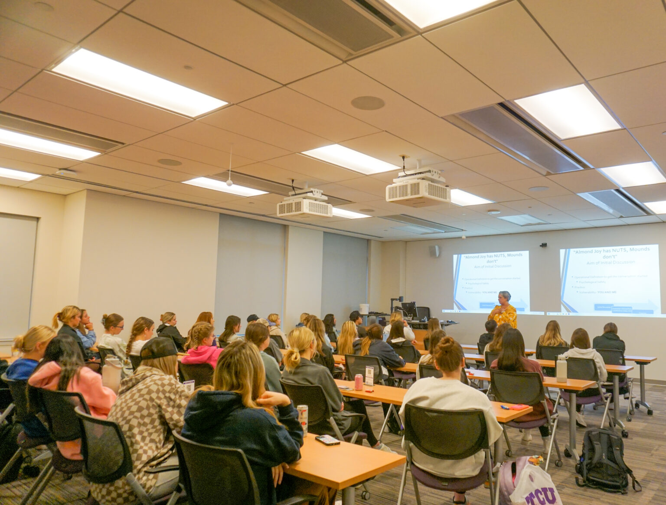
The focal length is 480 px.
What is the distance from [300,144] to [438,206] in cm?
394

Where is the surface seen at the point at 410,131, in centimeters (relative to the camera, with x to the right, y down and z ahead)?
(75, -116, 468)

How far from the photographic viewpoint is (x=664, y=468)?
4461 mm

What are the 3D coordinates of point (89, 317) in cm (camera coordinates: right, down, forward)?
(-370, 100, 737)

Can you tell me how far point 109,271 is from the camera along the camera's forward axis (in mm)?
7832

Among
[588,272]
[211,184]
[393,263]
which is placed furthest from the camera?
[393,263]

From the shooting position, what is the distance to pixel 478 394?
280 centimetres

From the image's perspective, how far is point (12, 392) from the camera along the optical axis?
3473 millimetres

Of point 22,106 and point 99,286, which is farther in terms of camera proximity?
point 99,286

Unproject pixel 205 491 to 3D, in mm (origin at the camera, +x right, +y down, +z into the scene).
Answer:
(-523, 983, 1993)

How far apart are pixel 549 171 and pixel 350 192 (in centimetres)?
276

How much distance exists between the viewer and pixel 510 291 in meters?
11.3

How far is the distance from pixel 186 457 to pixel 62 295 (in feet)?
22.8

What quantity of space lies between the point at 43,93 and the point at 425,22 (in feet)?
10.4

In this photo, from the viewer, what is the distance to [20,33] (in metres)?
3.05

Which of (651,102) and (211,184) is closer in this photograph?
(651,102)

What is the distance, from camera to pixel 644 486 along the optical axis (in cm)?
402

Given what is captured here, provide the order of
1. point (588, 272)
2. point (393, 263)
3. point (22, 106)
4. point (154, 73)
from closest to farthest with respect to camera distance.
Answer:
1. point (154, 73)
2. point (22, 106)
3. point (588, 272)
4. point (393, 263)

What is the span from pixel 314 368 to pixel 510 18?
2.58m

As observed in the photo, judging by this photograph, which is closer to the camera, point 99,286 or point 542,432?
point 542,432

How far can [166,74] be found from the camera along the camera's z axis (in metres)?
3.57

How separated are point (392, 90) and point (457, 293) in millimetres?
9110

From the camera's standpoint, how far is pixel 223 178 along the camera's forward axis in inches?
263
